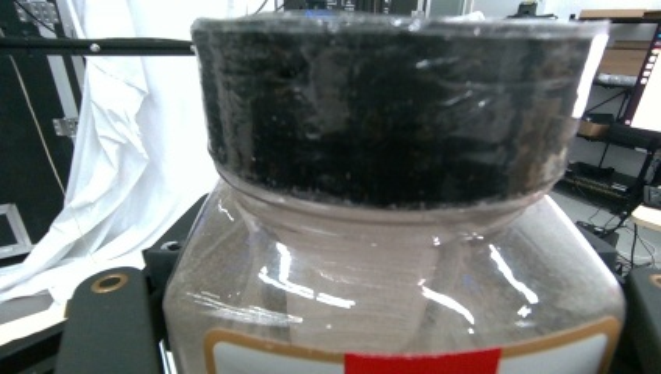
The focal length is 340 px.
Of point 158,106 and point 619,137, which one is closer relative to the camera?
point 158,106

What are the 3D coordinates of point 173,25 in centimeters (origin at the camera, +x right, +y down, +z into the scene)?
(-72.2, -74.2, 155.4)

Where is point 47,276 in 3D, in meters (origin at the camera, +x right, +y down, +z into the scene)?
(-1.250, 0.400, 1.486)

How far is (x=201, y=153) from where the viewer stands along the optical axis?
5.849 ft

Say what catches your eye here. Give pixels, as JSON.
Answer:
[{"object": "wide black screw lid", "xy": [390, 109]}]

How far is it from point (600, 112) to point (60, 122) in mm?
3379

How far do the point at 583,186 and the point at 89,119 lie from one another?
10.028ft

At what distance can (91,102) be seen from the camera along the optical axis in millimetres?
1401

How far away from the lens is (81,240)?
5.022ft

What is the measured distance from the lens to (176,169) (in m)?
1.743

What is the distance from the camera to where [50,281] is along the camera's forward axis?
146.4 cm

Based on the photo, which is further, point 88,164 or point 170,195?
point 170,195

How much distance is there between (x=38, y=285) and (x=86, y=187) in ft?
1.500

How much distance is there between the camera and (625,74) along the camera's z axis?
2.161m

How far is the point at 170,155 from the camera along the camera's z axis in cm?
170.6

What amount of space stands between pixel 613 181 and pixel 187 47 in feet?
9.264

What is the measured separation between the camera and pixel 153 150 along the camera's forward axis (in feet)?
5.429

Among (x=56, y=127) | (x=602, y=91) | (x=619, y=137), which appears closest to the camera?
(x=56, y=127)
